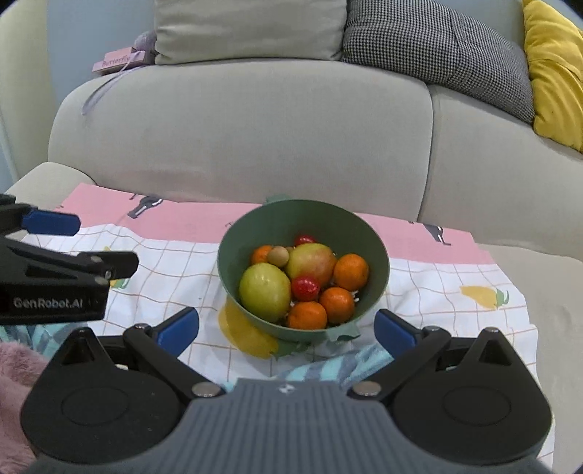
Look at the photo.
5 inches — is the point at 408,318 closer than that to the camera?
No.
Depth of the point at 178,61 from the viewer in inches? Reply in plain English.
In camera coordinates, the point at 178,61 has a depth of 17.7 inches.
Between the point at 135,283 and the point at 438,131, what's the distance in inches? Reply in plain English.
From the point at 135,283 to the point at 438,131 it is 22.8 inches.
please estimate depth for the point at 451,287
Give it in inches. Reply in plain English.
The camera is separated from the point at 451,287 by 13.9 inches.
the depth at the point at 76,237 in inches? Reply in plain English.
The point at 76,237 sits 14.9 inches from the camera.
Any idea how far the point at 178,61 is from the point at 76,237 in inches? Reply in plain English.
distance from the point at 178,61 to the point at 76,237 is roughly 16.4 inches
